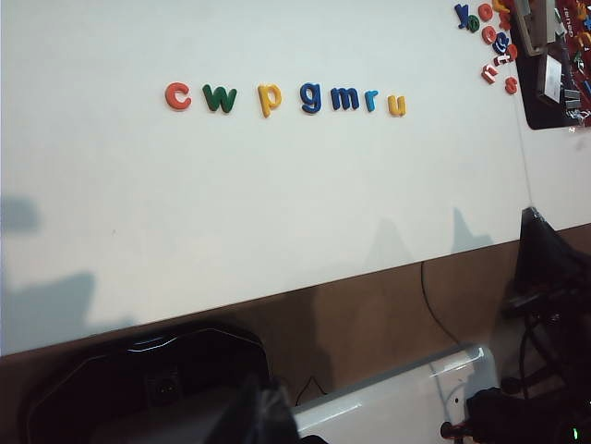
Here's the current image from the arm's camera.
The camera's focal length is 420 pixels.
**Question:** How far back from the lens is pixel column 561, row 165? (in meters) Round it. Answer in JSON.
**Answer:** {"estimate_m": 0.67}

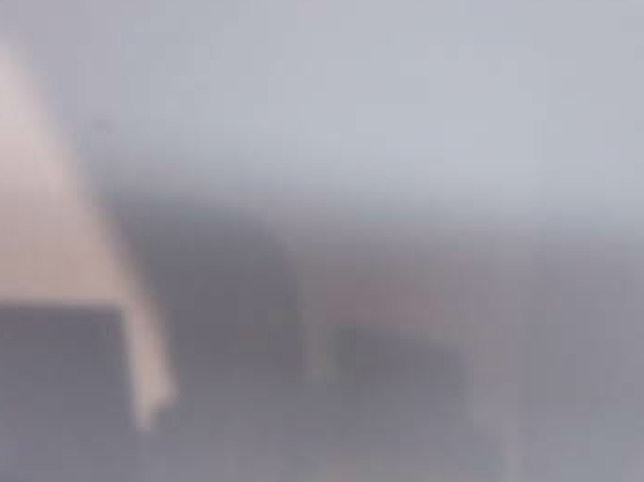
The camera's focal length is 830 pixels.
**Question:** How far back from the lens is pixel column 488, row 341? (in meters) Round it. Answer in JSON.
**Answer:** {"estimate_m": 0.09}

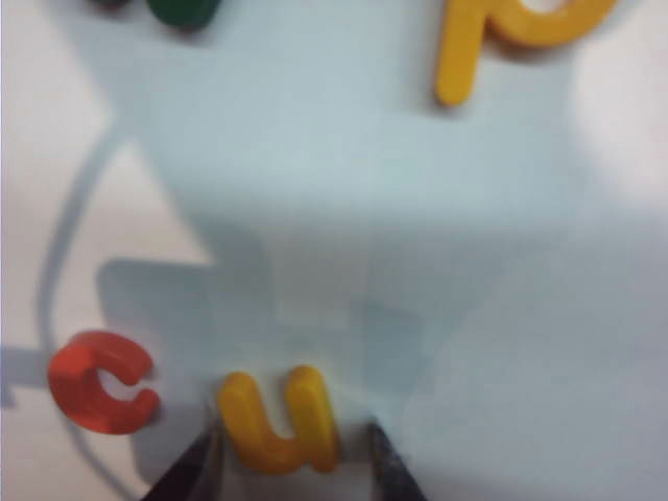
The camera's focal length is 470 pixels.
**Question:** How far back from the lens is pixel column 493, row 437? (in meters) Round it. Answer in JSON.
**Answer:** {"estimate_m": 0.10}

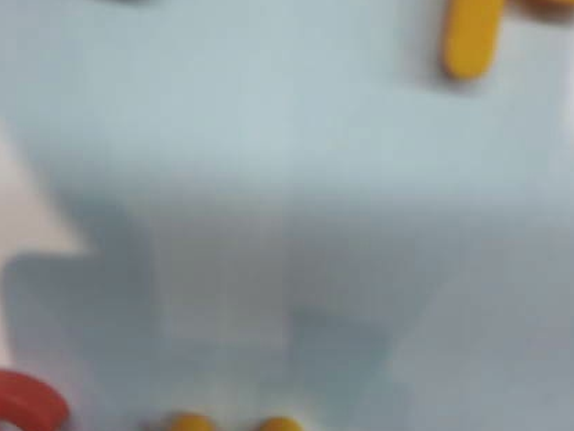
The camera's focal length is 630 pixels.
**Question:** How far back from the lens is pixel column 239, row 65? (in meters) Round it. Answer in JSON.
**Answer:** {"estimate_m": 0.08}

